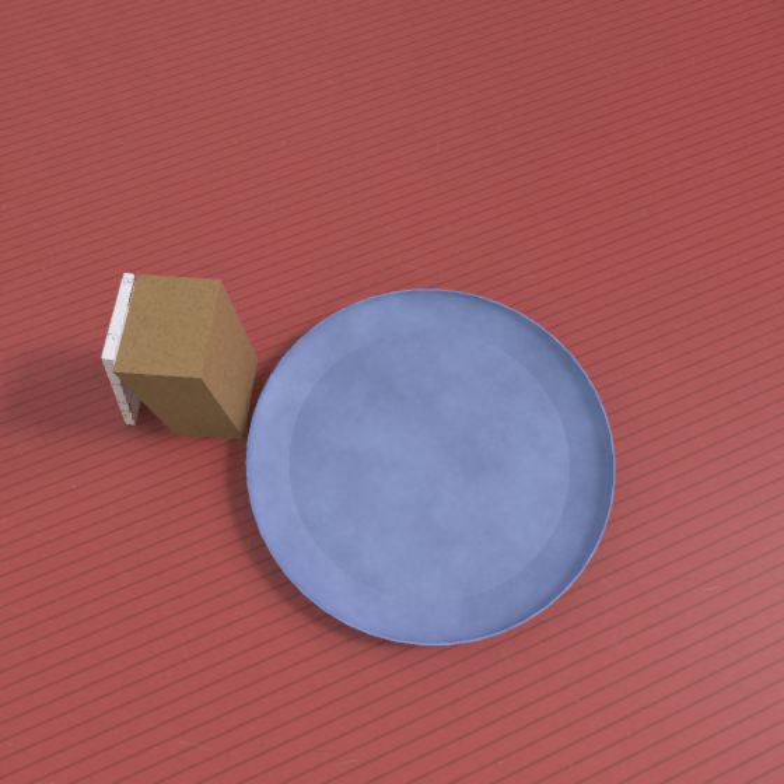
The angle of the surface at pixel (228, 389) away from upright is 0°.
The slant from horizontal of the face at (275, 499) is 22°.
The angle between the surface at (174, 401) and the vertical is 0°.
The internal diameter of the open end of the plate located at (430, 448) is 22.8 centimeters.
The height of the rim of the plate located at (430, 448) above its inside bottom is 1.4 centimeters.
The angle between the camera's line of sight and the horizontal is 68°.
